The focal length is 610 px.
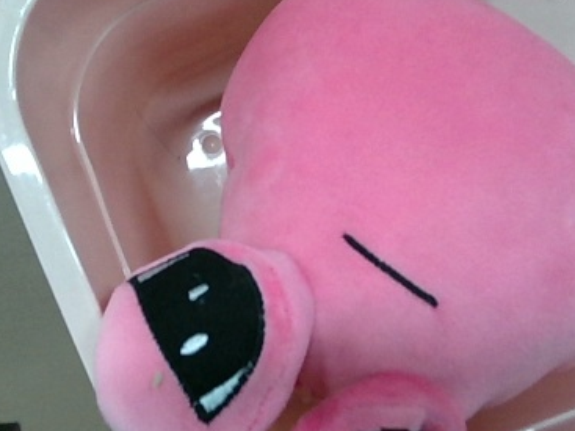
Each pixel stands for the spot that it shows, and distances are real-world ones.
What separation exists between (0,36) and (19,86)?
0.058 feet

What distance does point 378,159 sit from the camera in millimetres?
196

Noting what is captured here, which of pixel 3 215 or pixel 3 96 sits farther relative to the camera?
pixel 3 215

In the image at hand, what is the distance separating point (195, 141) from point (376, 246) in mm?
174

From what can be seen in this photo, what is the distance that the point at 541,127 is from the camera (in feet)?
0.665

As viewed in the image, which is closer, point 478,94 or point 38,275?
point 478,94

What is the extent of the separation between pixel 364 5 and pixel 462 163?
0.071 meters

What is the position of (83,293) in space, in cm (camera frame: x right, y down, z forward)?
(-6.3, 2.4, 18.5)

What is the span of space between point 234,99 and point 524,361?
0.137 meters

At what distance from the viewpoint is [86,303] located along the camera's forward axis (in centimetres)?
18.4

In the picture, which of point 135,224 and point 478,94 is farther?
point 135,224

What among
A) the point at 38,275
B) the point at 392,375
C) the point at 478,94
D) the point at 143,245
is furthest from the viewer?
the point at 38,275

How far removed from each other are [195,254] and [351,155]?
0.200 feet

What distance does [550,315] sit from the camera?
192 mm

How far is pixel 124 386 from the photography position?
158mm

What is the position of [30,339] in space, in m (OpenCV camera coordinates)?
(-0.141, 0.068, 0.322)

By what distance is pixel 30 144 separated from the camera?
0.610 ft

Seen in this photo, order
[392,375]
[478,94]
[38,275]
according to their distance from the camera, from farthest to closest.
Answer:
[38,275] > [478,94] > [392,375]

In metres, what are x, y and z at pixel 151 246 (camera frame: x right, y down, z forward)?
(-0.064, 0.015, 0.282)

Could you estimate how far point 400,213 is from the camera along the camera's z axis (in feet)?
0.622

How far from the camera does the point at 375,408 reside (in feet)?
0.548

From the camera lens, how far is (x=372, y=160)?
19.6cm

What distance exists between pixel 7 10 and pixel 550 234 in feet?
0.616
